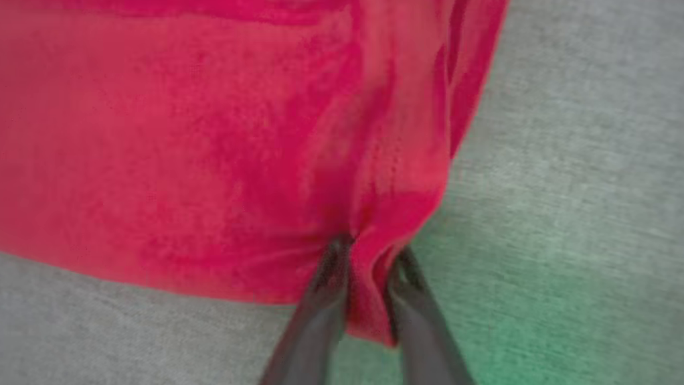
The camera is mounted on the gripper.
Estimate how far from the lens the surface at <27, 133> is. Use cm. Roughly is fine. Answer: 10 centimetres.
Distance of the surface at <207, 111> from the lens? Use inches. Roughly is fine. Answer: 4 inches.
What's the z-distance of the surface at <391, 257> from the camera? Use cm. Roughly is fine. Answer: 8 centimetres.
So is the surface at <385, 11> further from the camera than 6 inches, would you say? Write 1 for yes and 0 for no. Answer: 0
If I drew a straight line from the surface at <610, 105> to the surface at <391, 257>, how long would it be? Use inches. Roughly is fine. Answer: 3 inches.
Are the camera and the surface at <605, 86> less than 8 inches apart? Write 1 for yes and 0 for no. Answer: 1
